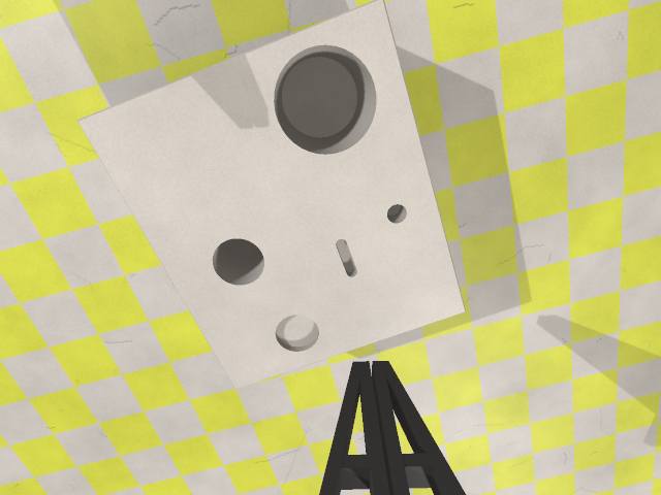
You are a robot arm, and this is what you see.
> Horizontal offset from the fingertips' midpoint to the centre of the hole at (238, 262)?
1.6 in
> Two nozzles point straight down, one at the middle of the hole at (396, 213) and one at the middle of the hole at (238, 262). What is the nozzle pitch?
2.3 in
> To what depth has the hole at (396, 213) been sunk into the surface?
0.4 in
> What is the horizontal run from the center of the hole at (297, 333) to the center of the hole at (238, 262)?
1.5 in
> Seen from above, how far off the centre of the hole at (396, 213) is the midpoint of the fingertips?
1.2 in
